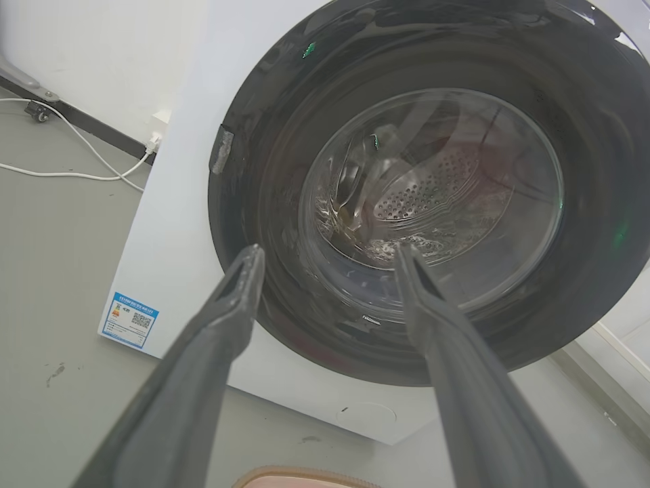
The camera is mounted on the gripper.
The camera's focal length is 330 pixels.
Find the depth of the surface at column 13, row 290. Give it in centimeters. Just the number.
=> 59.1
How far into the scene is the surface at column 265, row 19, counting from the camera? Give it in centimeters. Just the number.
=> 29.2
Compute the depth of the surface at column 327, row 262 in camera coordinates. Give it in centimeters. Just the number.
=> 46.4
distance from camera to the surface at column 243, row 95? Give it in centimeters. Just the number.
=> 31.2
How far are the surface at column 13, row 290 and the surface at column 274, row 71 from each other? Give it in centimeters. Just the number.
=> 63.6
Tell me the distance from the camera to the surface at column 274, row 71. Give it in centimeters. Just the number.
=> 29.8
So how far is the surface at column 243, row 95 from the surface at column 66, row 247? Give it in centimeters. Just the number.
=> 63.4
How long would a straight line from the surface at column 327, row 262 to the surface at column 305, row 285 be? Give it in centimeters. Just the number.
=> 4.5
